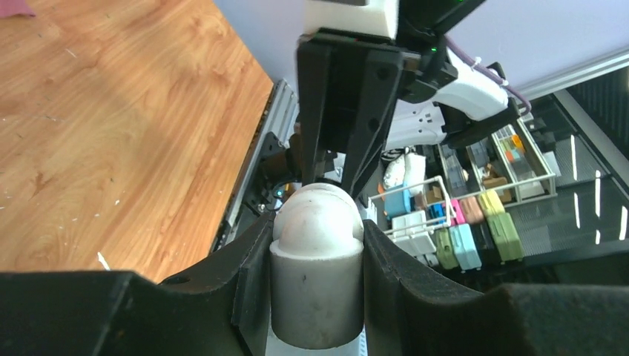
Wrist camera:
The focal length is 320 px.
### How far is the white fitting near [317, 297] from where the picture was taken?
~0.4 feet.

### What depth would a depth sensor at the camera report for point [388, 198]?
~14.4 feet.

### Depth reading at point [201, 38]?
~1.9 feet.

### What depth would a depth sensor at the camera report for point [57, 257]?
~0.9 feet.

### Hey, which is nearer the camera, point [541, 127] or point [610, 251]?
Point [610, 251].

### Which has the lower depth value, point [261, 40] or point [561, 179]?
Point [261, 40].

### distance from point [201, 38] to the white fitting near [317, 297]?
~1.9 feet.

